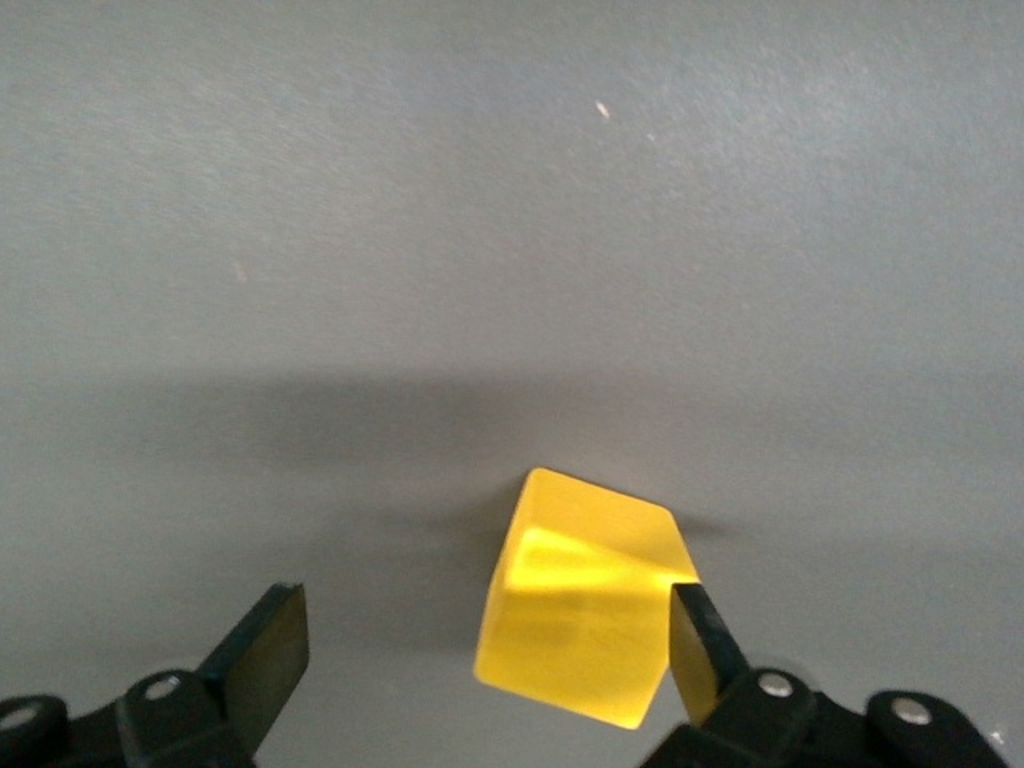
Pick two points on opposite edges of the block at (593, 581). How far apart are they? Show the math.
Physical size: about 6.6 cm
Endpoints: (553, 706), (622, 495)
Size in pixels = sqrt((622 - 553)^2 + (706 - 495)^2) = 222 px
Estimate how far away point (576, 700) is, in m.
0.168
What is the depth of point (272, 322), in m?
0.204
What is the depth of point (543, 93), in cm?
18.8
